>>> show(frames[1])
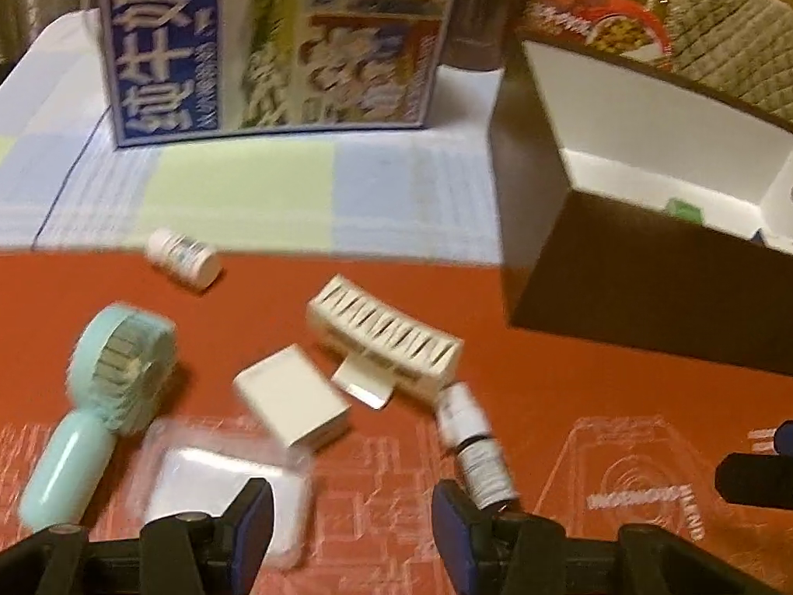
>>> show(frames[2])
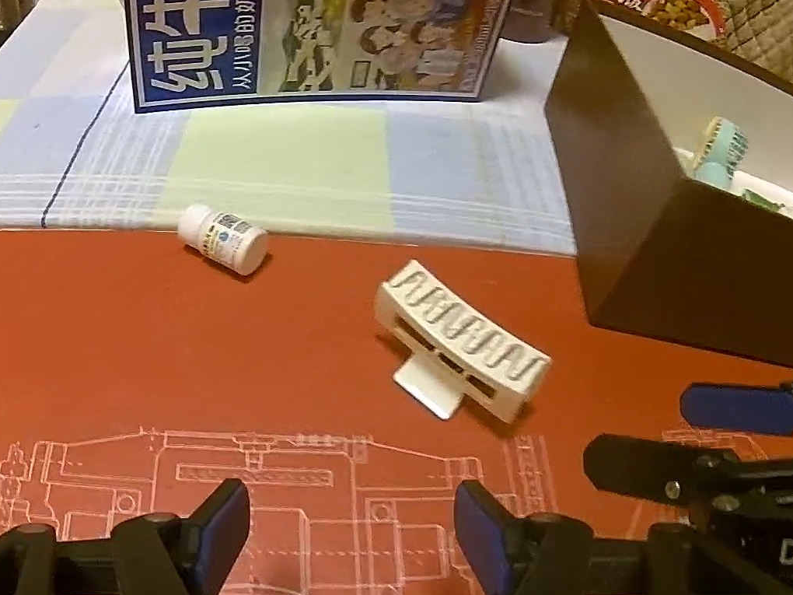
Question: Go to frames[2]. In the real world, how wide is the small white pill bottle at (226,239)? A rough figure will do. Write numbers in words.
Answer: Twenty-eight millimetres.

